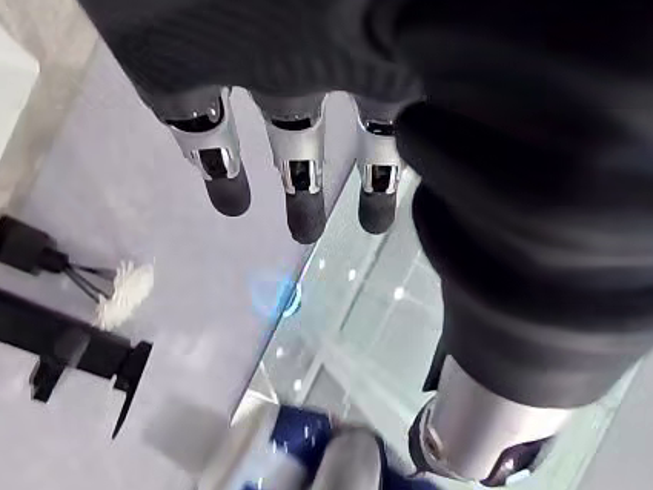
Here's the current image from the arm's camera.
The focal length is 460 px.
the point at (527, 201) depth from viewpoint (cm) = 8.1
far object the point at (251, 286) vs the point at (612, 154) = point at (251, 286)
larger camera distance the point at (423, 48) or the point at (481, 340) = point at (481, 340)
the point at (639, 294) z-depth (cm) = 9.0
